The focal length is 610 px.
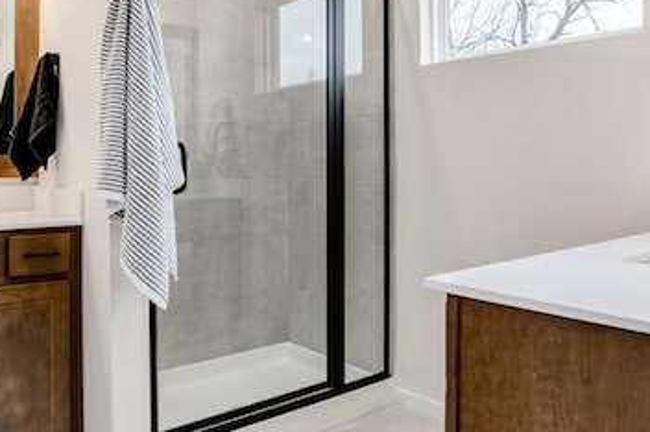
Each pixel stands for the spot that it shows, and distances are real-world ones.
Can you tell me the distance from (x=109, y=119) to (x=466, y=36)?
1648mm

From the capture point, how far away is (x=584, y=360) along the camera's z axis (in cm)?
93

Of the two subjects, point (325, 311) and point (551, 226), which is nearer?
point (551, 226)

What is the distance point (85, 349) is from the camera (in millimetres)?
2083

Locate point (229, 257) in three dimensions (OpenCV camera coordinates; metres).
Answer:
(-0.50, 0.21, 3.14)

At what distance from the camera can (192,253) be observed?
2.99 m

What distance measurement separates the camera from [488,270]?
1170 mm

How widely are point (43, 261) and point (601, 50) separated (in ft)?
6.77

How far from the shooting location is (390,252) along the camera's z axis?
115 inches

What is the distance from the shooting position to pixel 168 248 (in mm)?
1860

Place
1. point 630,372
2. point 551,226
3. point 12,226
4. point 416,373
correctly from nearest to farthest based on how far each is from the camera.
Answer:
point 630,372 → point 12,226 → point 551,226 → point 416,373

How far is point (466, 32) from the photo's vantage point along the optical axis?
2.69 metres

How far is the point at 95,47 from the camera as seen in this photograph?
195 centimetres

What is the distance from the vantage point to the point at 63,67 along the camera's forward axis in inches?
87.1

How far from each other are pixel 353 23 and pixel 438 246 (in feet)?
3.66

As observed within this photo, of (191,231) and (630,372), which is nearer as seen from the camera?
(630,372)

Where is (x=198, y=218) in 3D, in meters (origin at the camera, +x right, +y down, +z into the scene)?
(-0.63, 0.01, 2.99)

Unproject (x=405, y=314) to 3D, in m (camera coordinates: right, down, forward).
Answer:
(0.37, 0.46, 2.87)

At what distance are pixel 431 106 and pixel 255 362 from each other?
58.5 inches

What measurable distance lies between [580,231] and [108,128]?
1672mm

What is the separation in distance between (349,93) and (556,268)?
186cm

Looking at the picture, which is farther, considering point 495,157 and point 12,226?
point 495,157

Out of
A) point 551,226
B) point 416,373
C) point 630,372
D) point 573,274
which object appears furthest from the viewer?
point 416,373
